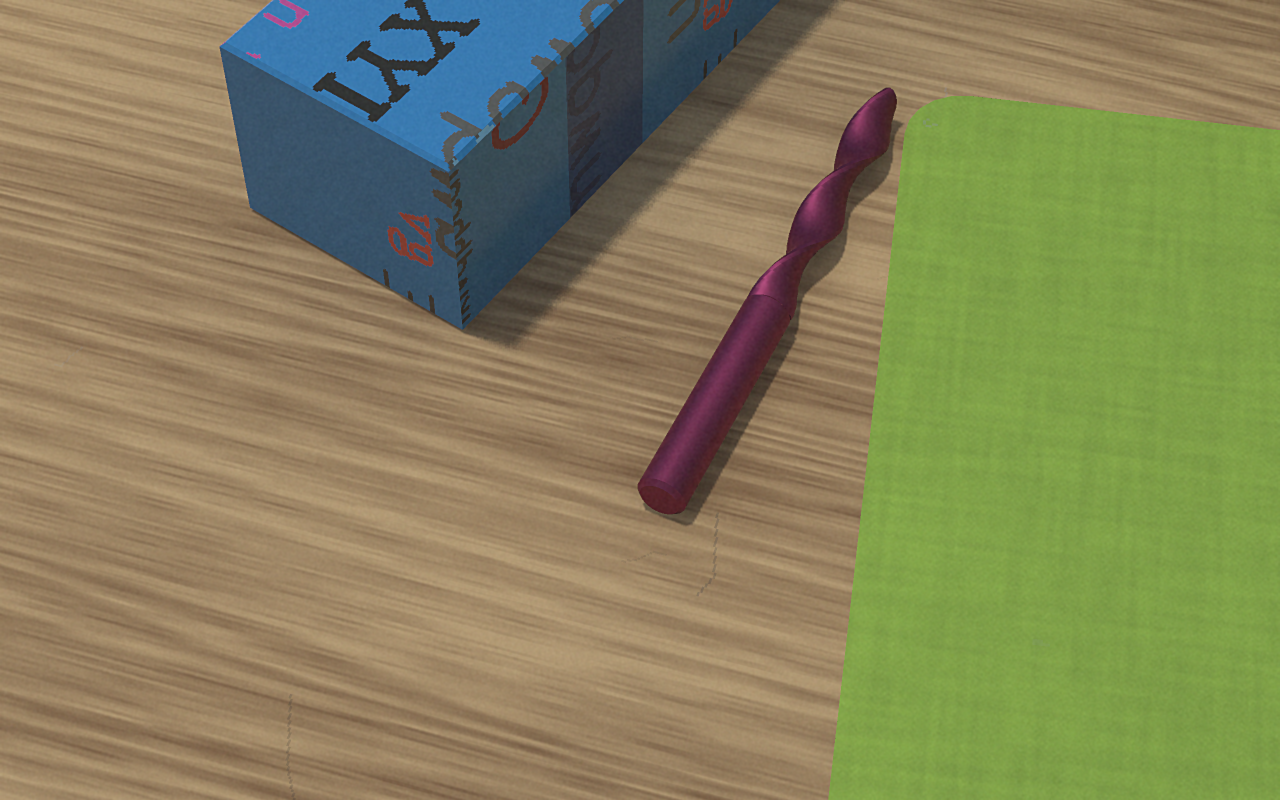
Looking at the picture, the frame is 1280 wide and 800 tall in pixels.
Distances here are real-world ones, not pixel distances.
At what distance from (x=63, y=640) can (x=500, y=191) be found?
10.0cm

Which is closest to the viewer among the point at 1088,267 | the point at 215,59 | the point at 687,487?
the point at 687,487

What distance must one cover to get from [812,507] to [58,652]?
0.120m

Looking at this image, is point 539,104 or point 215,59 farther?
point 215,59

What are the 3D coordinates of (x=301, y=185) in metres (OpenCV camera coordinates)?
(-0.057, -0.036, 0.403)

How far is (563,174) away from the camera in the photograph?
408mm

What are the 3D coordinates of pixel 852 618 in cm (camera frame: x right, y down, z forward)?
(3.3, 3.4, 37.0)

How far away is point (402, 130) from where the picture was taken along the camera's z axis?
1.234 ft

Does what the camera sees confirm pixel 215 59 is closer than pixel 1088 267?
No

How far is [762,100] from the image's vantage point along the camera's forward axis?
43.7 cm

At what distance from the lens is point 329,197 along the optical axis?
0.400 meters

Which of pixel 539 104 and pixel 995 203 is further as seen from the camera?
pixel 995 203

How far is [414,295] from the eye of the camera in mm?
405

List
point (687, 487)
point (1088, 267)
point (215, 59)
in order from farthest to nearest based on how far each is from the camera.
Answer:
point (215, 59) > point (1088, 267) > point (687, 487)

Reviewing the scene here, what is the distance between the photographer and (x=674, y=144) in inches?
16.94

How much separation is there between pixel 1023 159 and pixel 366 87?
122 mm

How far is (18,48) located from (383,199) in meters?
0.097

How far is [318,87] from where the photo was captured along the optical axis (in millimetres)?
382

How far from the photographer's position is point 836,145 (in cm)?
43.0

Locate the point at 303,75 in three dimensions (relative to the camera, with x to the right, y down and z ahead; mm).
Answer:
(-54, -52, 383)

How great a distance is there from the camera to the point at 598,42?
39.4 cm
